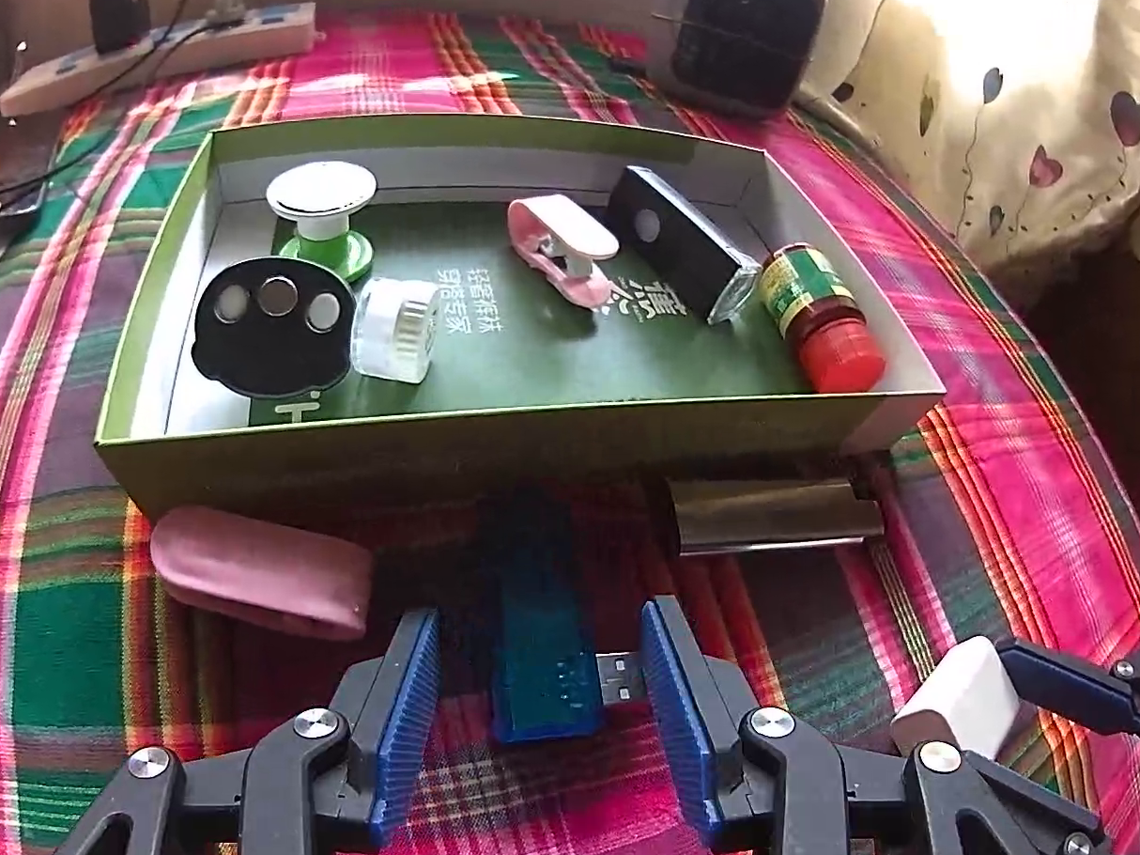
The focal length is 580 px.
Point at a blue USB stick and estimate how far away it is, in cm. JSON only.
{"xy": [543, 652], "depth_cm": 11.9}
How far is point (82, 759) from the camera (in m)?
0.09
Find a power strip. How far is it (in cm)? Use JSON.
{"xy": [173, 62], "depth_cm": 26.9}
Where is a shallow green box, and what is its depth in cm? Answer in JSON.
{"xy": [392, 450], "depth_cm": 11.9}
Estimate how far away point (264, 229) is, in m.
0.19
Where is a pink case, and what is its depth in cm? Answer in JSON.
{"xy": [261, 572], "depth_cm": 10.3}
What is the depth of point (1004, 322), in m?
0.29
